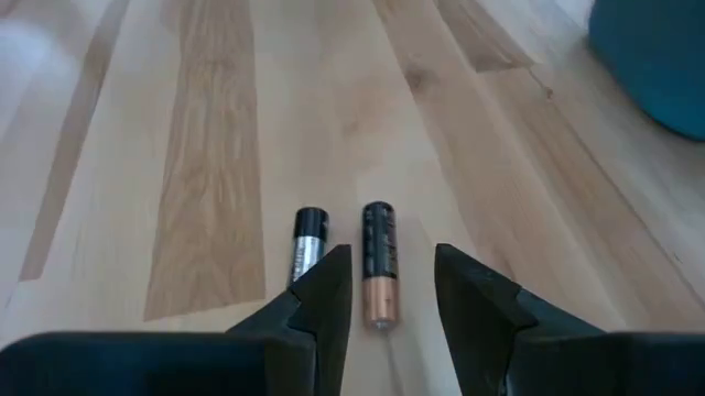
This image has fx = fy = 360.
the copper-ended battery at (378, 262) width across ... 13 mm.
the copper-ended battery at (378, 262) longest visible dimension ... 51 mm.
camera-to-silver-and-black battery at (306, 244) distance ... 138 mm.
